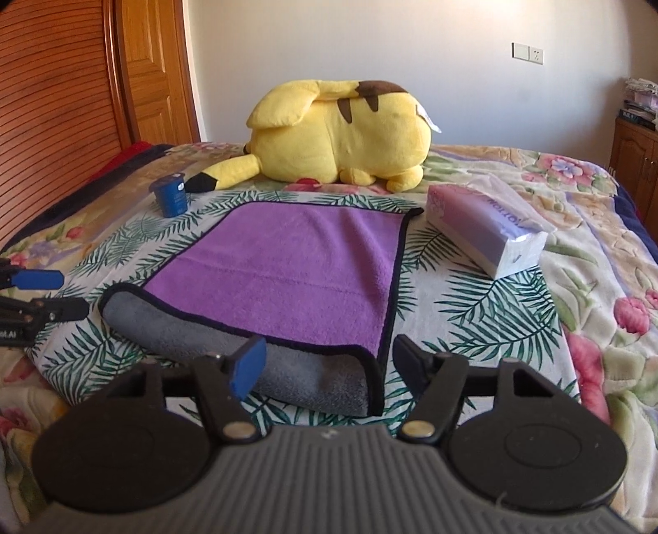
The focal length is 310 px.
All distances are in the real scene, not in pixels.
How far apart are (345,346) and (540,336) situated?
0.624 feet

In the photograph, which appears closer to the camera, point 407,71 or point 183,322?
point 183,322

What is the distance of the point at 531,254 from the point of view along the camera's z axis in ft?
0.99

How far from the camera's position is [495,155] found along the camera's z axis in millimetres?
689

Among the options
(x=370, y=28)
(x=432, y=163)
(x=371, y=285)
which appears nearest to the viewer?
(x=371, y=285)

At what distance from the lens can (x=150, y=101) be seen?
4.138 ft

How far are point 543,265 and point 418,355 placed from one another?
13.66 inches

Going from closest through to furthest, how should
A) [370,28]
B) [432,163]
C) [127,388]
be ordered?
[127,388]
[432,163]
[370,28]

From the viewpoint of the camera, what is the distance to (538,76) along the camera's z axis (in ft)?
3.25

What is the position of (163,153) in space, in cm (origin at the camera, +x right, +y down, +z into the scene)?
(-54.2, -37.5, 82.7)

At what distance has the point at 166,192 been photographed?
0.46 m

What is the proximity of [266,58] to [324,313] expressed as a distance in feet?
5.42

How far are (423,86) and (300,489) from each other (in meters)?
1.59

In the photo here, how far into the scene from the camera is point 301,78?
1392mm

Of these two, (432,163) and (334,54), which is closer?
(432,163)

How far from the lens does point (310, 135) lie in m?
0.55

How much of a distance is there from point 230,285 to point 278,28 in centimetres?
160.5

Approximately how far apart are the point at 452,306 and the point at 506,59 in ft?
4.80

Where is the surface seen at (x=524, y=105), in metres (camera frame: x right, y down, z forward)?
(0.954, -0.812, 1.116)

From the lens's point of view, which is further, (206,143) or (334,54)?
(334,54)

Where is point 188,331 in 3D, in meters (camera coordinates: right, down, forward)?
(-0.126, 0.055, 0.245)

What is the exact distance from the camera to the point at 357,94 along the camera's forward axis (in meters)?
0.53

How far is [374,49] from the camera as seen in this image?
3.943 ft
